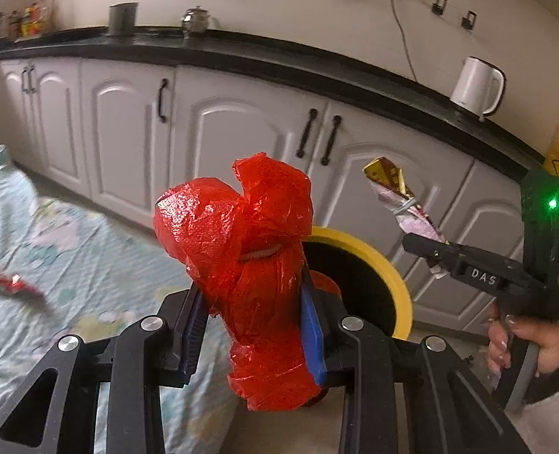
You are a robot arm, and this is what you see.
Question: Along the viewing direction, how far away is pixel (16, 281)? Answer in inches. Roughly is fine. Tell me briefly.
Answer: Roughly 7 inches from the viewpoint.

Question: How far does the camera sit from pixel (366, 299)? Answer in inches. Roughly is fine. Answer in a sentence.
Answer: It's 19 inches away.

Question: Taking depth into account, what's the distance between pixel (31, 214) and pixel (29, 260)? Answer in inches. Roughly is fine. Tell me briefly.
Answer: Looks like 3 inches.

